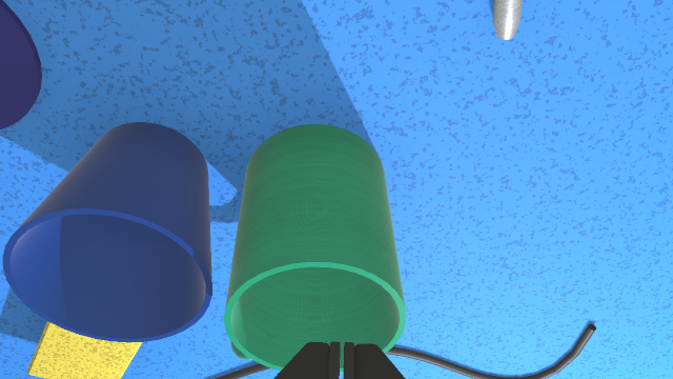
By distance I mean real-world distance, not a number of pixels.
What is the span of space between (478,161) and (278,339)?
5.85 inches

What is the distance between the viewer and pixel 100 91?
0.286 meters

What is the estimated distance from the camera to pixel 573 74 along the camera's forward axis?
0.288m

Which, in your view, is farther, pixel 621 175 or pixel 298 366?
pixel 621 175

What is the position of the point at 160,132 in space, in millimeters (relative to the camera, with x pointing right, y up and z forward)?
(-92, 30, 294)

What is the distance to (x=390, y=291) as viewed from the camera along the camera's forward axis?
0.239 meters

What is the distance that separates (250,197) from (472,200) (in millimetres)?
139

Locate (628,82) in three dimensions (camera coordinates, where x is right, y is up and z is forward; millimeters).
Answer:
(151, 55, 292)

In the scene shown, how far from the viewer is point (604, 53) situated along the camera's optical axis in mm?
281

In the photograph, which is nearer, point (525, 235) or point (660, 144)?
point (660, 144)

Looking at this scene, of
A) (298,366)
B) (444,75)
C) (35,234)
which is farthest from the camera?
(444,75)

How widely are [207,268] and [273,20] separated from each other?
4.68 inches

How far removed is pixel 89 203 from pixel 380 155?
0.508 feet

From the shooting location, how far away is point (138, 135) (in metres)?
0.285

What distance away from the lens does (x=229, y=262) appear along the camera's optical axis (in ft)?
1.214

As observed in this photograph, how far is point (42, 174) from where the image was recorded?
0.319 metres

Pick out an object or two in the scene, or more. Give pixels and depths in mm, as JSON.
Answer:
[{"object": "cup", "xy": [116, 255], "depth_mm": 309}, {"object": "mug", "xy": [313, 223], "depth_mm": 243}]

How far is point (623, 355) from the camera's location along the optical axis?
453 mm
